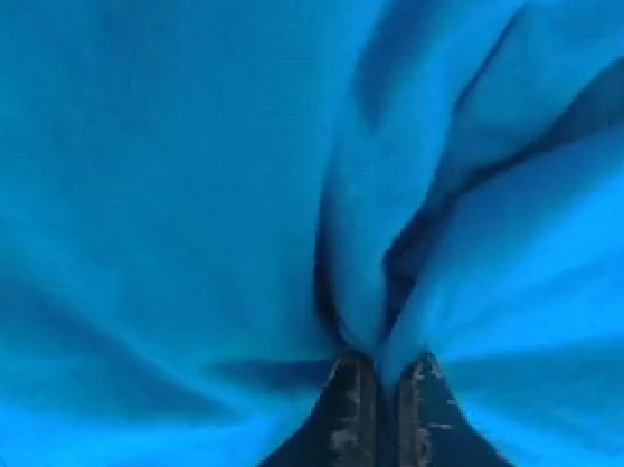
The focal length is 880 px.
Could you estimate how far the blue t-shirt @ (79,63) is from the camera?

12.9 cm from the camera.

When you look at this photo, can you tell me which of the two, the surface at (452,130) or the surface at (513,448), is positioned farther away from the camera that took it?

I'd go with the surface at (513,448).

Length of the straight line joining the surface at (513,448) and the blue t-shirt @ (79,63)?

~10.0 cm

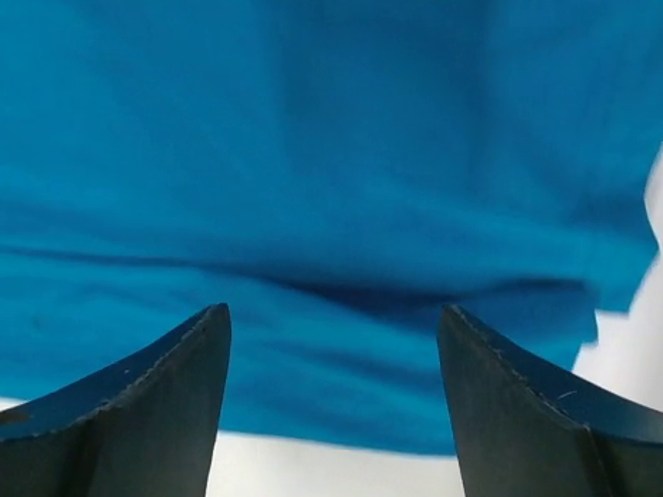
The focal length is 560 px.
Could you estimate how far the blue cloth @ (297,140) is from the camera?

19.2 cm from the camera.

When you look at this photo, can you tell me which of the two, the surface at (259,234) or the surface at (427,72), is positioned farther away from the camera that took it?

I'd go with the surface at (259,234).

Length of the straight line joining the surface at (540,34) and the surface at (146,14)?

~12.5 cm

